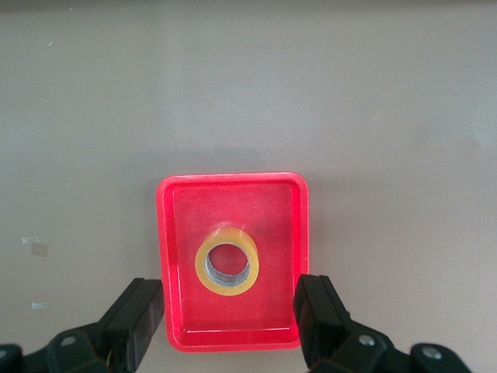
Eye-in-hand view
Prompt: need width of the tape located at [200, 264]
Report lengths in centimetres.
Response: 10.9

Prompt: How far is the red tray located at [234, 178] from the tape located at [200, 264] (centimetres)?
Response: 16.0

